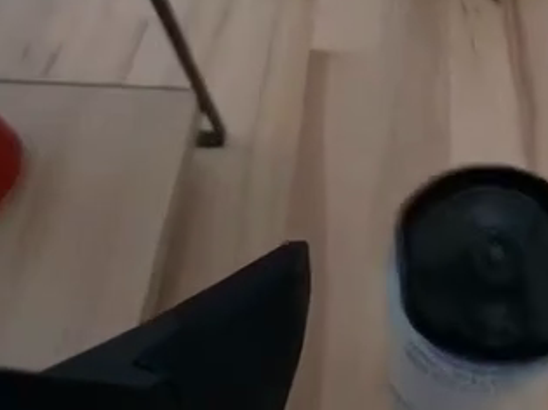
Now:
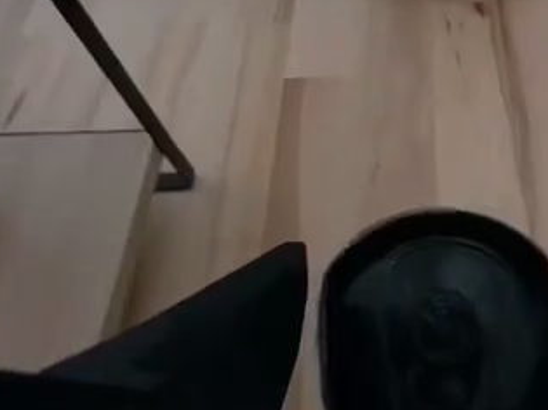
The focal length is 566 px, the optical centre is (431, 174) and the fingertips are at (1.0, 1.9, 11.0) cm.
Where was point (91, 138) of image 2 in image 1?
[141, 93]
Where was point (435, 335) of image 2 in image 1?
[496, 267]
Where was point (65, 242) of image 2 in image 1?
[118, 189]
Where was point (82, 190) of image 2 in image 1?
[133, 142]
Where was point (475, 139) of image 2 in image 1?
[487, 116]
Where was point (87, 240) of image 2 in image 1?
[140, 188]
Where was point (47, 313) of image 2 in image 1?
[102, 253]
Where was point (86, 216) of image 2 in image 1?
[135, 166]
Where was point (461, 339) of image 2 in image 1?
[511, 267]
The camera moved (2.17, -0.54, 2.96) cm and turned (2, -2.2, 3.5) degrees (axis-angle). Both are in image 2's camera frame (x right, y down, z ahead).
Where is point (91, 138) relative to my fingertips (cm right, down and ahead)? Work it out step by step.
In image 1: (141, 93)
Lens distortion: small
Corrected for the turn = (141, 93) rotated by (-2, 2.2, -3.5) degrees = (165, 131)
Disparity in x = 165 - 91 = 74 px
Pixels from centre = 165 - 431 = -266 px
Depth = (focal length · move right - pixels from centre · move ahead) / disparity = (566 · 2.17 - (-266) · 2.96) / 74 = (1228.22 - (-787.36)) / 74 = 2015.58 / 74 = 27.2 cm
Right of the camera ≈ -16.5 cm
Down from the camera ≈ -1.8 cm
From the fingertips = (right, down, depth) - fingertips = (-16.5, -1.8, 27.2) - (1.0, 1.9, 11.0) = (-17.5, -3.7, 16.2) cm
Would closing now pinch that exact spot? no
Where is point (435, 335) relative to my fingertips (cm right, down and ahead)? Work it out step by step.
In image 1: (496, 267)
Lens distortion: small
Corrected for the turn = (496, 267) rotated by (-2, 2.2, -3.5) degrees = (525, 283)
Disparity in x = 525 - 435 = 90 px
Pixels from centre = 525 - 431 = 94 px
Depth = (focal length · move right - pixels from centre · move ahead) / disparity = (566 · 2.17 - 94 · 2.96) / 90 = (1228.22 - 278.24) / 90 = 949.98 / 90 = 10.6 cm
Right of the camera = (x - centre x) · depth / focal length = (435 - 431) · 10.6 / 566 = 0.1 cm
Down from the camera = (y - centre y) · depth / focal length = (335 - 174) · 10.6 / 566 = 3.0 cm
From the fingertips = (right, down, depth) - fingertips = (0.1, 3.0, 10.6) - (1.0, 1.9, 11.0) = (-0.9, 1.1, -0.4) cm
Would closing now pinch that exact spot? yes
